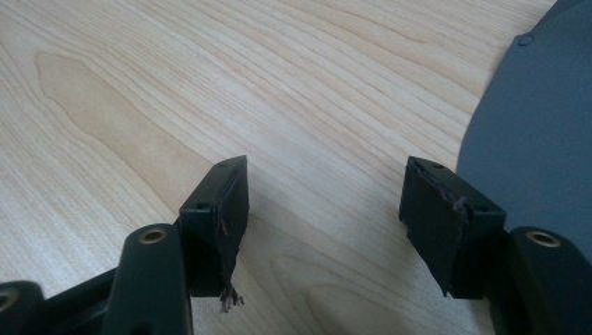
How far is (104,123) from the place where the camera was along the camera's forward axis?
13.0cm

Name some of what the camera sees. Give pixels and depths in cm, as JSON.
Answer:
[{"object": "grey cap", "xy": [538, 140], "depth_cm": 11.7}]

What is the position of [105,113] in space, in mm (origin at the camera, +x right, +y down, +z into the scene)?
(-84, -24, 133)

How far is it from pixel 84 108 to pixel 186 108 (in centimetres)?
4.6

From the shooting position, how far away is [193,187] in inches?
4.54

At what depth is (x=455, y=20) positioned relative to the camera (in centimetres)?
16.4

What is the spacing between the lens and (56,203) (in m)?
0.112

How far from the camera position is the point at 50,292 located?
97 millimetres

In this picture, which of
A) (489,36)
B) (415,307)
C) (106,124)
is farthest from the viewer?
(489,36)

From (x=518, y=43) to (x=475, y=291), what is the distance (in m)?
0.129

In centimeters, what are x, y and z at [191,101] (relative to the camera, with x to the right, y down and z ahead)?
(-4.7, -3.0, 13.6)

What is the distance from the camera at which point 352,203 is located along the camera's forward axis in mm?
112

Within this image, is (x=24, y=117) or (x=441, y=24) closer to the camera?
(x=24, y=117)

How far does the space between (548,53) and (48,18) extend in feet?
0.822

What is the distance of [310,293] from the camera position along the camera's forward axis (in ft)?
0.318

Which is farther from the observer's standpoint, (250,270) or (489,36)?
(489,36)

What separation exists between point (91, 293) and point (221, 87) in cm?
10.2

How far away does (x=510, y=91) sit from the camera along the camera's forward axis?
0.431 feet
